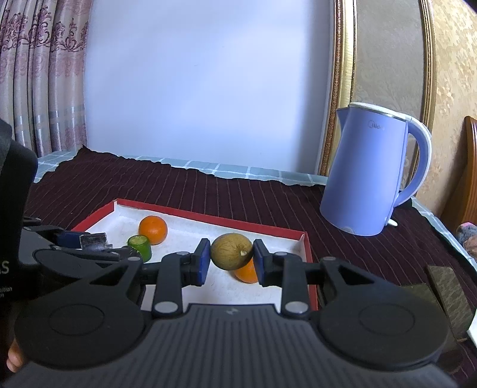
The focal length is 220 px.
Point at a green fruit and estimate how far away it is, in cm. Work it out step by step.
Location: (231, 251)
Opposite edges: (231, 233), (231, 270)
Apparent span = 270 - 233 = 37 px
Physical span ≈ 2.3 cm
Distance = focal length × physical span / apparent span = 220 × 2.3 / 37 = 13.7 cm
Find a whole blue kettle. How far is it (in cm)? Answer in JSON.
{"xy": [361, 194], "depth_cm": 34.8}
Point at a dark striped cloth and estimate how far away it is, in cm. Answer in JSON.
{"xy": [83, 184], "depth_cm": 46.6}
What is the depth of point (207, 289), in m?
0.24
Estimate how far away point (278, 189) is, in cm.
51.1
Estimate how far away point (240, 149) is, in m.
0.88
